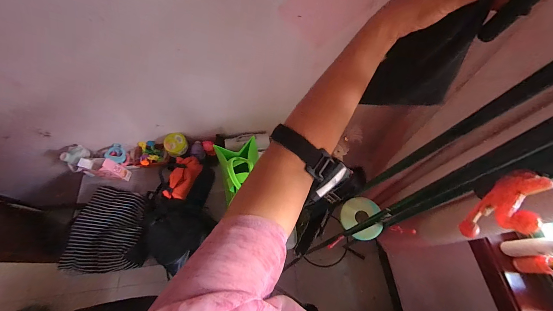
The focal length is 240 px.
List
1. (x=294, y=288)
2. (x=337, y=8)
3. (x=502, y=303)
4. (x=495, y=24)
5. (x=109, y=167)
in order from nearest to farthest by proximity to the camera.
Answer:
1. (x=495, y=24)
2. (x=337, y=8)
3. (x=502, y=303)
4. (x=109, y=167)
5. (x=294, y=288)

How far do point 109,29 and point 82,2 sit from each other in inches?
5.99

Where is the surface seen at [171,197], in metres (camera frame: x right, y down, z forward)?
(-0.457, 0.184, 1.057)

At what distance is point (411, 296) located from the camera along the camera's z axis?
4.816 ft

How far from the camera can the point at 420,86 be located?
0.35 m

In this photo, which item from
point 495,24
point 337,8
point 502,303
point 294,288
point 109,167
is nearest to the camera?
point 495,24

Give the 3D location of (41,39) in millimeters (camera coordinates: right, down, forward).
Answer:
(-761, -375, 791)

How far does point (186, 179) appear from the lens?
1112 mm

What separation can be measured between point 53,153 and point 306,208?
1349 millimetres

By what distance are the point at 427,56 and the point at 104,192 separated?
1.40 m

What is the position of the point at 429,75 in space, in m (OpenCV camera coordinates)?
(0.210, -0.110, 0.335)

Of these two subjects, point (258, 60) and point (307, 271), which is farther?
point (307, 271)

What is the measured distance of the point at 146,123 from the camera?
50.74 inches

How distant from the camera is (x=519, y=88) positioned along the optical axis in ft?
0.80

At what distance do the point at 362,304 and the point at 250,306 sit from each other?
185.6 centimetres

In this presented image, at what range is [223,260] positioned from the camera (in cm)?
21.3

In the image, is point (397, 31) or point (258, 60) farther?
point (258, 60)

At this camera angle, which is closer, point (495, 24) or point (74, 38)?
point (495, 24)

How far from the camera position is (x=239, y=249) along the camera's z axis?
0.730ft

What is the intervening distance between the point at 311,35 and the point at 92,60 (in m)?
0.87

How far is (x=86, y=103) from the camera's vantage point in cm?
107.3

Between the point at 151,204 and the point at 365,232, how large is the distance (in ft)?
3.15

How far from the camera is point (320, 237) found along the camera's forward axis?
3.543ft
